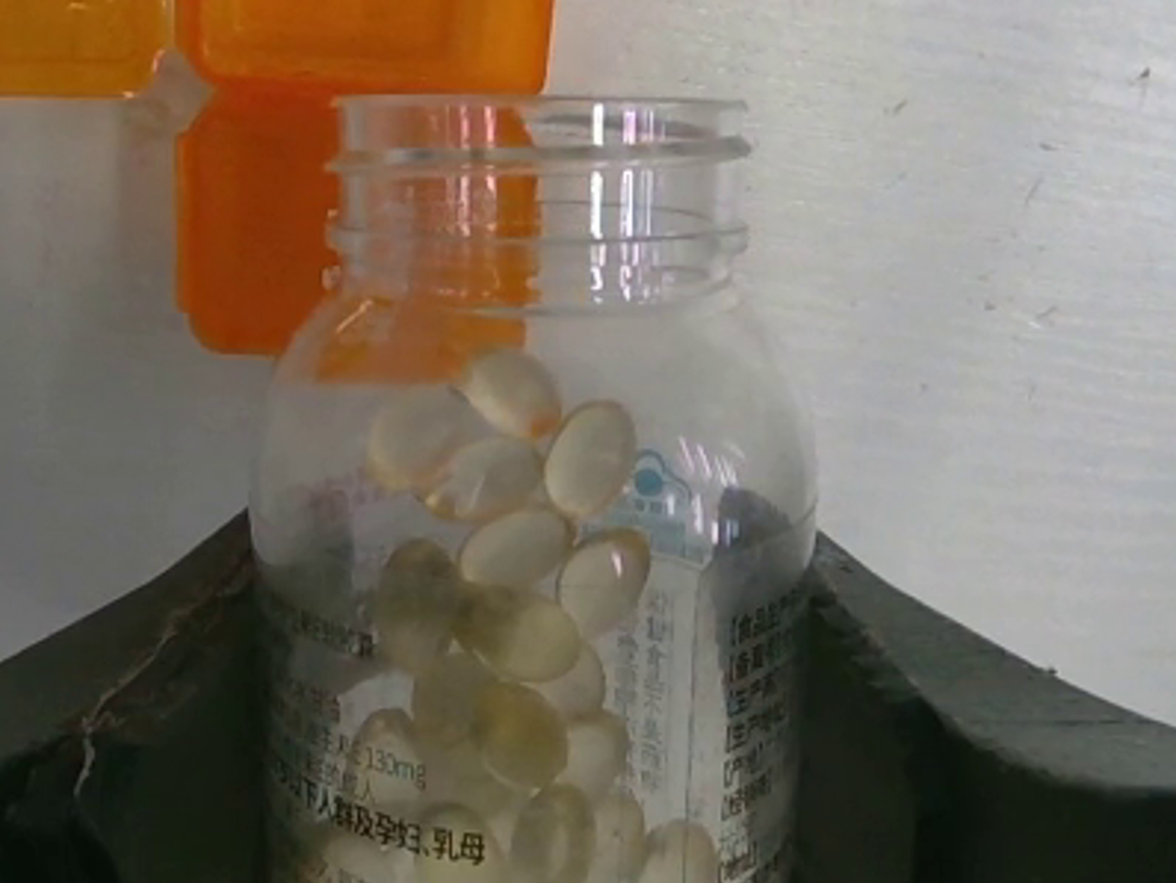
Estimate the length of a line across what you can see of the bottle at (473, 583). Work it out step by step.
Actual size ≈ 4.7 cm
Opposite edges: (261, 583), (796, 583)
Size in the image = 796 − 261 = 535 px
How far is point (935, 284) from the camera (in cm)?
16.9
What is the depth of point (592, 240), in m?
0.097
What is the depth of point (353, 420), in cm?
9.7
